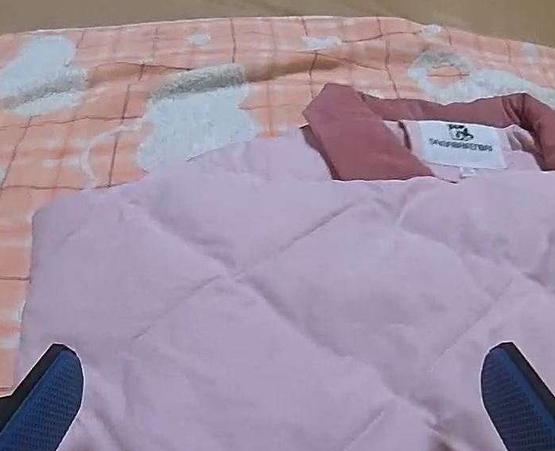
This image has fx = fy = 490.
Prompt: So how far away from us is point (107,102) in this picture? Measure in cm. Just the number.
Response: 37.0

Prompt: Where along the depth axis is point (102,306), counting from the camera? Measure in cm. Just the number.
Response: 17.7

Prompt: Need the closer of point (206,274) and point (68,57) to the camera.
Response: point (206,274)

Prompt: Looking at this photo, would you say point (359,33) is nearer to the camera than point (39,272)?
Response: no

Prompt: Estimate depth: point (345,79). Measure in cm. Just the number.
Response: 42.3

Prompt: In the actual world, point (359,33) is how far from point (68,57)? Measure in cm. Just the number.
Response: 29.6

